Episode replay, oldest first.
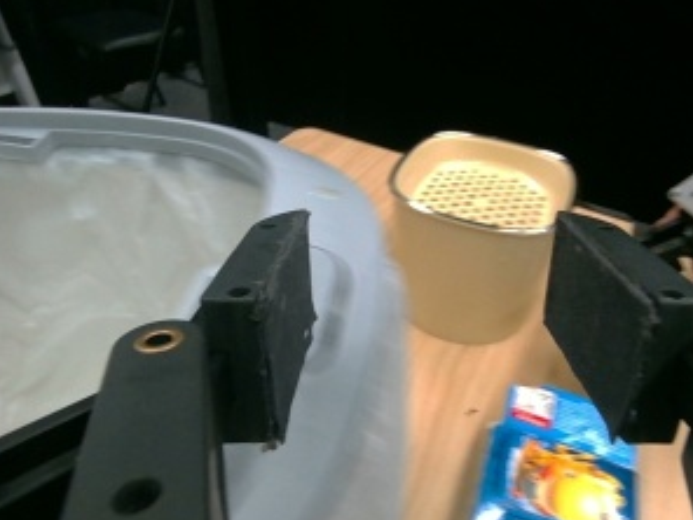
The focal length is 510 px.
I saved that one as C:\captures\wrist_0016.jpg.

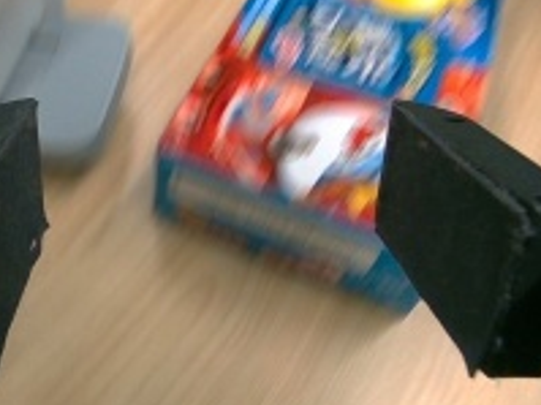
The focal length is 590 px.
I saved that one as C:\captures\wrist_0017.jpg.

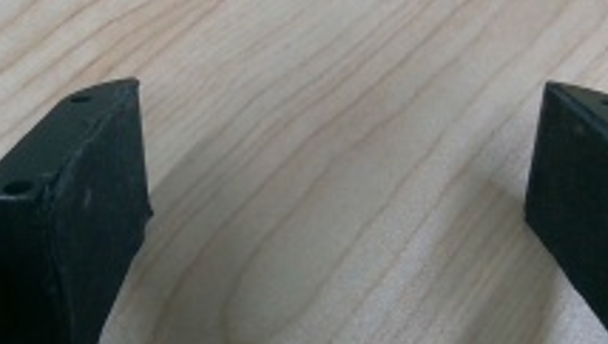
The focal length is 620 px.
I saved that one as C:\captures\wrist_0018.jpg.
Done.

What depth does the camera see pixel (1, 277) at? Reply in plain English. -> Estimated at 67 millimetres.
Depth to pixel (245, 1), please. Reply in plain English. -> Pixel (245, 1) sits about 122 millimetres away.
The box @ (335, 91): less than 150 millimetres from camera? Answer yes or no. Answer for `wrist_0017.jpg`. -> no
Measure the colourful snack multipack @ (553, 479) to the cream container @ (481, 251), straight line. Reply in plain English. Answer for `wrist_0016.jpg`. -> My estimate is 160 millimetres.
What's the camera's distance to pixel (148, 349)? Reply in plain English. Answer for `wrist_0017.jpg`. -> I'd say 185 millimetres.
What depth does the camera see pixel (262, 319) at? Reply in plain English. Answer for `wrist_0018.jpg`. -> 98 millimetres, roughly.
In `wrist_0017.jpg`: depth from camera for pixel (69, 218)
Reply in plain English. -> Estimated at 206 millimetres.
